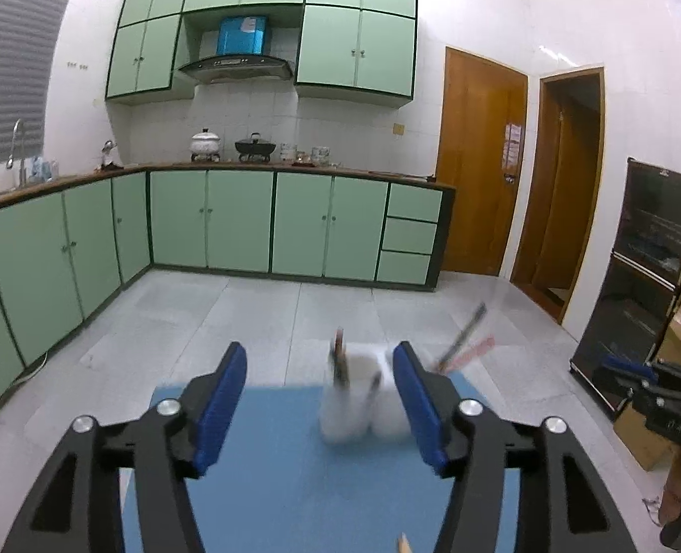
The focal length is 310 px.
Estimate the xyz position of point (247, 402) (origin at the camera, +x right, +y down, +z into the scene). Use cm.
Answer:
(-14.7, 20.3, 44.8)

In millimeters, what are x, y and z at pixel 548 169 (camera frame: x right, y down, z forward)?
(2007, -1009, 2329)

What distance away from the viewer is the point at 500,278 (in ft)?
9.309

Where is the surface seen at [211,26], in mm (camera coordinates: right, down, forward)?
(-1011, -2055, 1726)

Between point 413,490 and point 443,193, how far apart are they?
1.953 metres

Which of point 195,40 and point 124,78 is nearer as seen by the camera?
point 124,78

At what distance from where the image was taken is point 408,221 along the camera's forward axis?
204.7 centimetres

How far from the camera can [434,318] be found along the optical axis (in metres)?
1.908

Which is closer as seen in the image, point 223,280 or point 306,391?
point 306,391

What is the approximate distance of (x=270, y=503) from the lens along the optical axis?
0.293 m

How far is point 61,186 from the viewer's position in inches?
37.71

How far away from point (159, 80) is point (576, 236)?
4.075 metres

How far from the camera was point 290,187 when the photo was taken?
6.311ft

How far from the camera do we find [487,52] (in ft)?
6.673

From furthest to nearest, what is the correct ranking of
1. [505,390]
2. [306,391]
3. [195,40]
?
[195,40], [505,390], [306,391]

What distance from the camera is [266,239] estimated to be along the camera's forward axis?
2051 mm

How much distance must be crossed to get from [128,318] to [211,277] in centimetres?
74.2

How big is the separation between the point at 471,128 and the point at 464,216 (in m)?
0.811

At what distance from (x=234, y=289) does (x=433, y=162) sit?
190.6cm

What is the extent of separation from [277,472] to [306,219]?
179.6cm

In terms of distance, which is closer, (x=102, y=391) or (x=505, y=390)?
(x=102, y=391)

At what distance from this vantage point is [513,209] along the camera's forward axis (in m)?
2.626

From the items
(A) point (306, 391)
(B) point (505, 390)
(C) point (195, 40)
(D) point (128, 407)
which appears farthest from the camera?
(C) point (195, 40)
